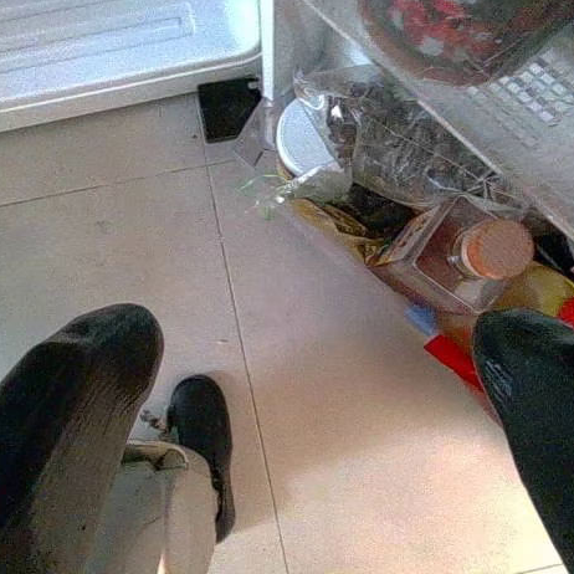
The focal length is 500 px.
Tell me how wide the orange lid @ [498, 245] is. 6cm
